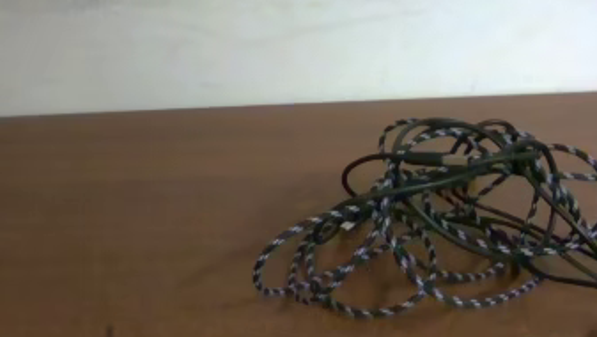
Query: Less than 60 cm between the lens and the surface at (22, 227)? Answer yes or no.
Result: yes
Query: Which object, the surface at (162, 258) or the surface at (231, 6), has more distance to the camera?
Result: Of the pair the surface at (162, 258) and the surface at (231, 6), the one farther out is the surface at (231, 6).
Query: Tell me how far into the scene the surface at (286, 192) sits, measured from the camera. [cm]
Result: Looking through the camera, the surface at (286, 192) is about 48.1 cm away.
